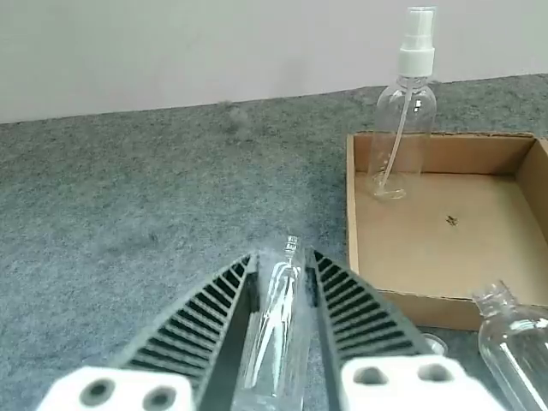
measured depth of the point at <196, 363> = 9 centimeters
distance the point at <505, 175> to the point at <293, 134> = 20 centimeters
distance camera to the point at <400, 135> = 28 centimeters
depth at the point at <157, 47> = 40 centimeters
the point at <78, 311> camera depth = 27 centimeters
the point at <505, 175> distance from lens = 33 centimeters
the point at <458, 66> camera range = 44 centimeters
